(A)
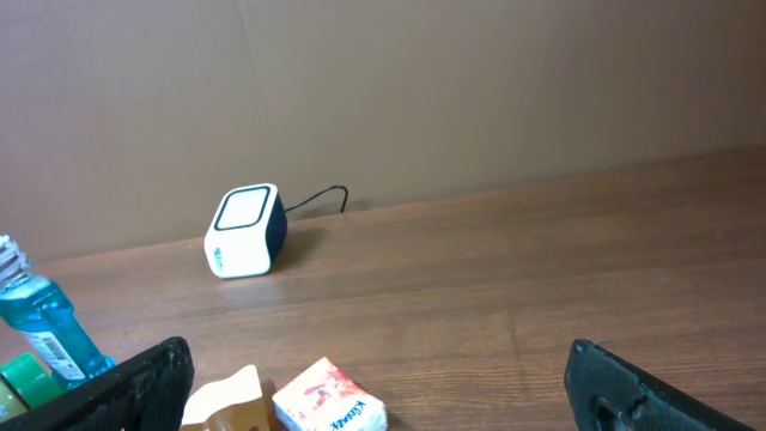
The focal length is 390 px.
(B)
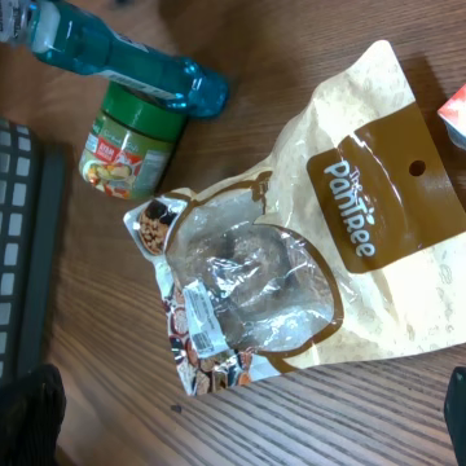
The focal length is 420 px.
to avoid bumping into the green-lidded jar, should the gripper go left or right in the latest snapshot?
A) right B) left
A
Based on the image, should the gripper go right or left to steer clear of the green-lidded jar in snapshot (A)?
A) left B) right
B
